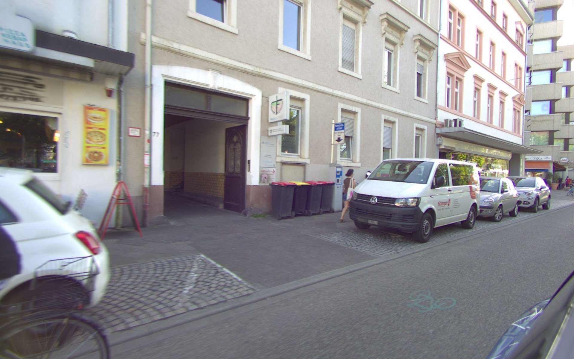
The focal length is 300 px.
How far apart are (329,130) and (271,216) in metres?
4.04

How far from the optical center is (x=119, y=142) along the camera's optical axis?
260 inches

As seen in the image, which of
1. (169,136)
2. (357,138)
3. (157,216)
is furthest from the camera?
(169,136)

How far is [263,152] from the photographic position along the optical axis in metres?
9.16

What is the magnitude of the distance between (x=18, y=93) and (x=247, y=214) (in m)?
5.71

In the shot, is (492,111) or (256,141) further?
(492,111)

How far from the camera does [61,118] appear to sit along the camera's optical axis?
20.3ft

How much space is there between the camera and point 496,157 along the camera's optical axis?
26.0 metres

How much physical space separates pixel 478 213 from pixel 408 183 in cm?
387

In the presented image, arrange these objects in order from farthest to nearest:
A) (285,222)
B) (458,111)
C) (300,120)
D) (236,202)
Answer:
1. (458,111)
2. (300,120)
3. (236,202)
4. (285,222)

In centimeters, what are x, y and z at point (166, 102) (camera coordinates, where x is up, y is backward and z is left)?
(181, -763, 299)

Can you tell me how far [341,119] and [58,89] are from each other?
28.2 ft

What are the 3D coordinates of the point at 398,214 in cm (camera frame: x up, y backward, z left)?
(-81, -650, -253)

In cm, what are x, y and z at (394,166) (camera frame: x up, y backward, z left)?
(28, -878, -330)

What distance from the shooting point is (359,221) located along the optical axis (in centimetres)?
788

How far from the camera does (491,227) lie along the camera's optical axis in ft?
28.6

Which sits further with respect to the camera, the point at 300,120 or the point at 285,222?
the point at 300,120

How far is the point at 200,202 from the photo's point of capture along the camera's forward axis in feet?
37.6

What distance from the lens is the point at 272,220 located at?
8.37 meters

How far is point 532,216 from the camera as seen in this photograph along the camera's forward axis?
455 inches

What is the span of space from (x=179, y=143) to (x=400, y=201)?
482 inches

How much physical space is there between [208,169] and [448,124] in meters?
13.3

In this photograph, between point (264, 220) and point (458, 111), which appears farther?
point (458, 111)
